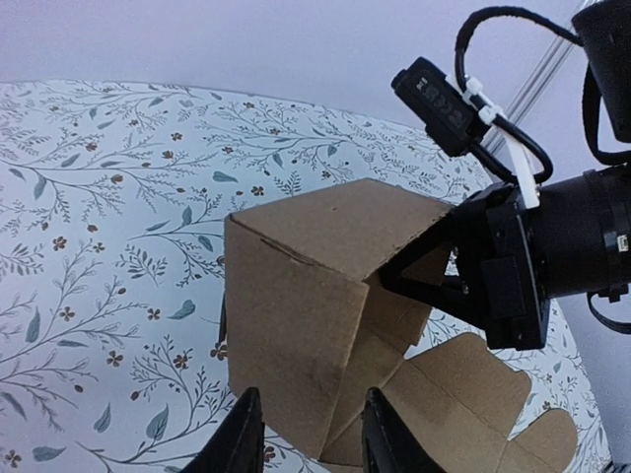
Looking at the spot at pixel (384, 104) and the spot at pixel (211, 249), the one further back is the spot at pixel (384, 104).
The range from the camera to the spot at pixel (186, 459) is 20.6 cm.
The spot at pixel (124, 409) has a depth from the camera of 21.3 cm.
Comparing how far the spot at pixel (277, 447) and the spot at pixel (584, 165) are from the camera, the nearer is the spot at pixel (277, 447).
